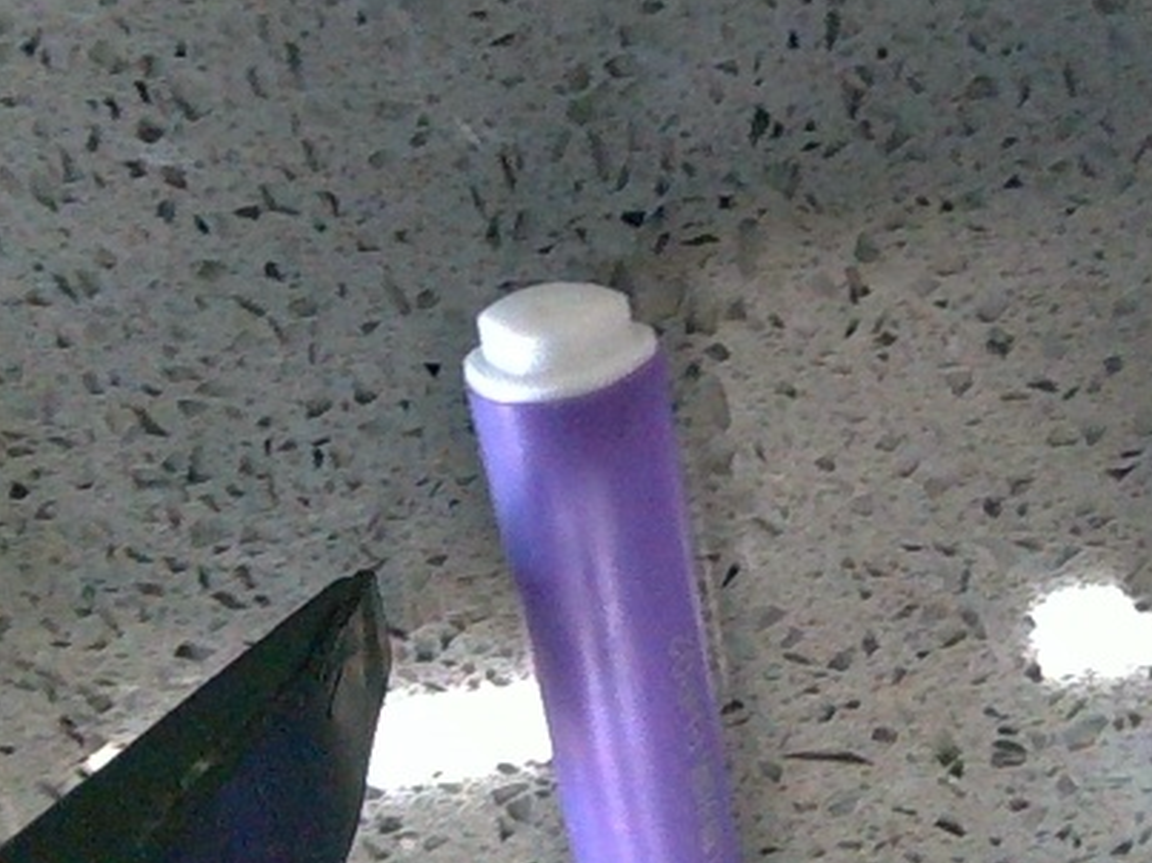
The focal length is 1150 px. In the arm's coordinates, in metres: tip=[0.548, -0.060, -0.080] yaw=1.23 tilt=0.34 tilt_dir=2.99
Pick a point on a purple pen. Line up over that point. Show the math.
Purple pen: pixel (567, 375)
Where the gripper would land: (821, 604)
Offset right in the picture ≈ -0.020 m
Offset up in the picture ≈ 0.024 m
Picture right, in the arm's axes = (cos(yaw), sin(yaw)) = (cos(1.23), sin(1.23)) = (0.334, 0.942)
Picture up, in the arm's axes = (-sin(yaw), cos(yaw)) = (-0.942, 0.334)
Move = offset right × picture right + offset up × picture up = -0.020 × (0.334, 0.942) + 0.024 × (-0.942, 0.334) = (-0.029, -0.011) m
Goal = tip + move = (0.548, -0.060) + (-0.029, -0.011) = (0.519, -0.071) m
Distance to move = √((-0.029)² + (-0.011)²) = 0.031 m
Already lined up (within 0.02 m)? 0.031 ≥ 0.02, so no
